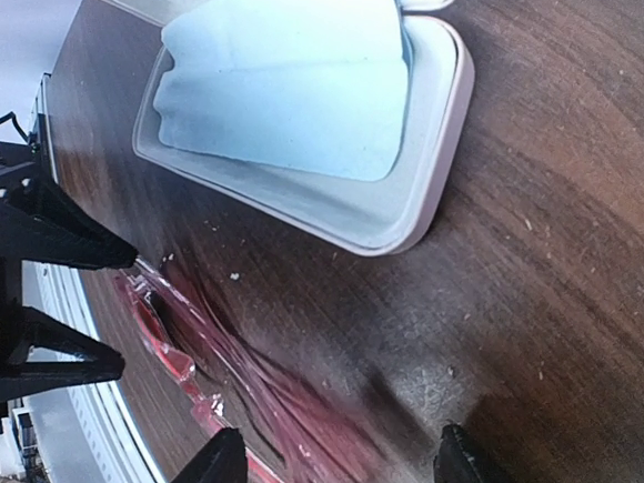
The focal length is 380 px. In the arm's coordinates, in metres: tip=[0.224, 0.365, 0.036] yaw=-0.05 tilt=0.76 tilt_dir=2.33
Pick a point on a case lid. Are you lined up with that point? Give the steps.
Case lid: at (157, 2)
Where the gripper would land if lowered straight down: (381, 419)
Error right in the image ≈ -0.088 m
Error up in the image ≈ 0.175 m
Image right, in the arm's axes = (cos(yaw), sin(yaw)) = (cos(-0.05), sin(-0.05)) = (0.999, -0.050)
Image up, in the arm's axes = (-sin(yaw), cos(yaw)) = (0.050, 0.999)
Move = error right × image right + error up × image up = -0.088 × (0.999, -0.050) + 0.175 × (0.050, 0.999) = (-0.079, 0.179) m
Goal = tip + move = (0.224, 0.365) + (-0.079, 0.179) = (0.145, 0.544) m
Length of the move = √((-0.079)² + 0.179²) = 0.196 m
Lined up (within 0.02 m)? 0.196 ≥ 0.02, so no
